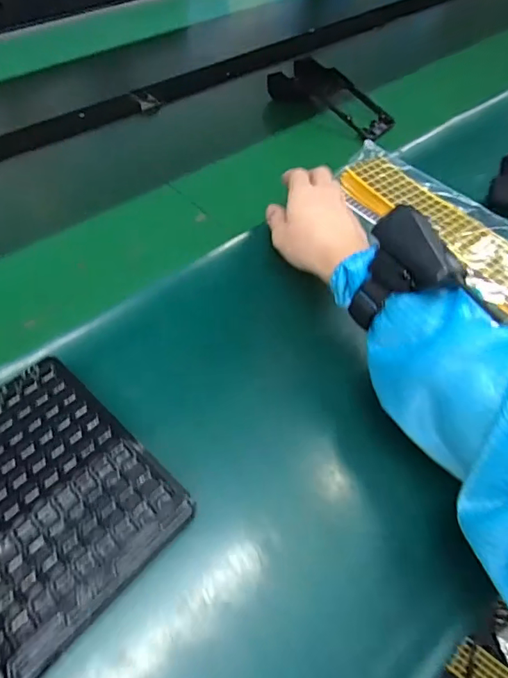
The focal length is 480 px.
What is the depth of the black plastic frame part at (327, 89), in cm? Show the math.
Edge pixels: (270, 74), (392, 128)
Physical size ~ 19.0 cm
Size in the image = sqrt((392 - 270)**2 + (128 - 74)**2) = 133 px
Distance = focal length * physical size / size in the image = 480 * 19.0 / 133 = 68.6 cm
